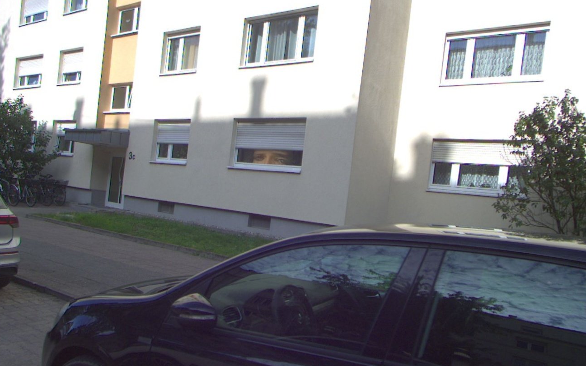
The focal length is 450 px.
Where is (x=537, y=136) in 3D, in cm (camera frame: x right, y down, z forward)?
(472, -85, 869)

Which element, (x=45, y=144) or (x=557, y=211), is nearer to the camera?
(x=557, y=211)

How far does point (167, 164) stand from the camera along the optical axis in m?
14.4

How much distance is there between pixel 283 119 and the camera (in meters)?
12.1

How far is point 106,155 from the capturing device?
17135 millimetres

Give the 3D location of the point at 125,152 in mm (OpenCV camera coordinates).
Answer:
(-6261, -1083, 16831)

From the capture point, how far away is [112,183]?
56.6 feet

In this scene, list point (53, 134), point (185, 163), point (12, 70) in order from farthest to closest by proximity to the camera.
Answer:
point (12, 70) > point (53, 134) > point (185, 163)

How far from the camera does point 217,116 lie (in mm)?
13325

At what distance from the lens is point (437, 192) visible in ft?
39.5

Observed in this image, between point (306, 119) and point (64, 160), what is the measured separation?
11260 mm

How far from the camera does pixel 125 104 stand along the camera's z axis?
1781 cm

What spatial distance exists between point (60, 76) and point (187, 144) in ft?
25.6

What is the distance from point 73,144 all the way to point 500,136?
1567cm

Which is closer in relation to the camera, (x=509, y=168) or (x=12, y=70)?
(x=509, y=168)

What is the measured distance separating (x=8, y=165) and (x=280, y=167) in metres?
11.4

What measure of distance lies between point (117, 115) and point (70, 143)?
322 centimetres

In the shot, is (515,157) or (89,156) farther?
(89,156)

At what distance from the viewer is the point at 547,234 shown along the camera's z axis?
1047cm

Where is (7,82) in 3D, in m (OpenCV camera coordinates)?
(-13.29, -4.49, 21.13)

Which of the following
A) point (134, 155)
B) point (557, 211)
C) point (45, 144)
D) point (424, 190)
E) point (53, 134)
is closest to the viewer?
point (557, 211)

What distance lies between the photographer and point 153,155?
587 inches

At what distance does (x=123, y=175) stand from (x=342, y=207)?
1008 cm
